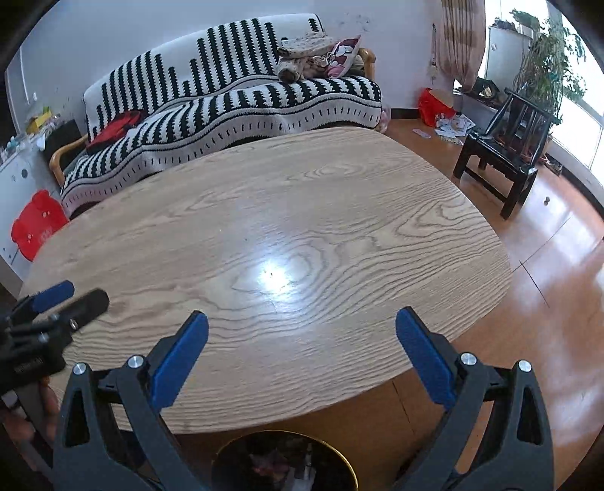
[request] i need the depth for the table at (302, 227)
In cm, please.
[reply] 30.4
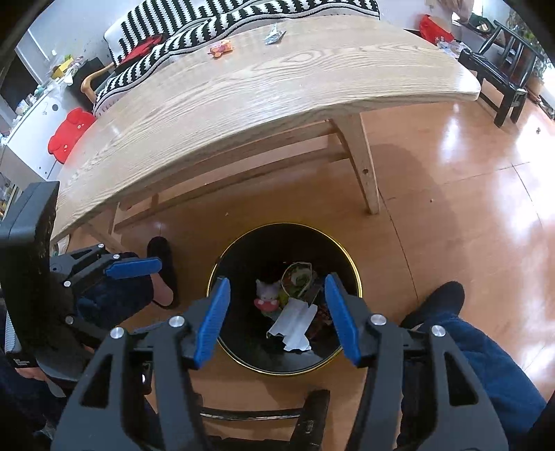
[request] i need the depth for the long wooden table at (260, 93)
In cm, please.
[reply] 21.4
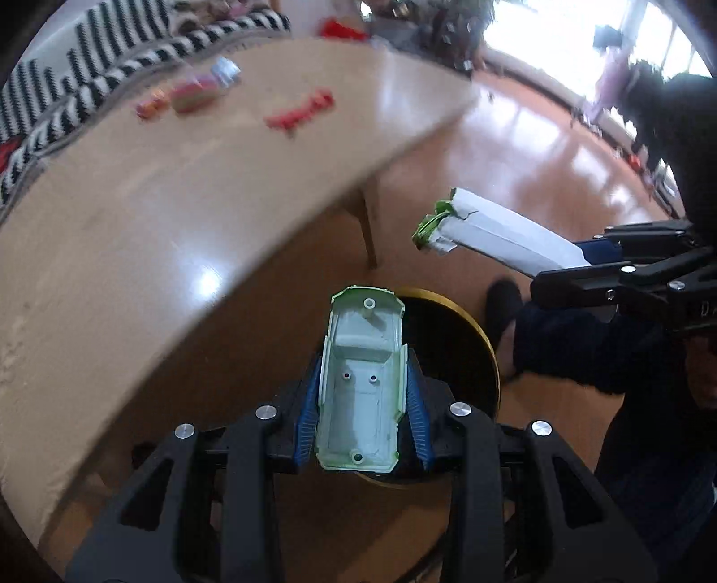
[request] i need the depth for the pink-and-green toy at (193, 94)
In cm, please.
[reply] 21.3
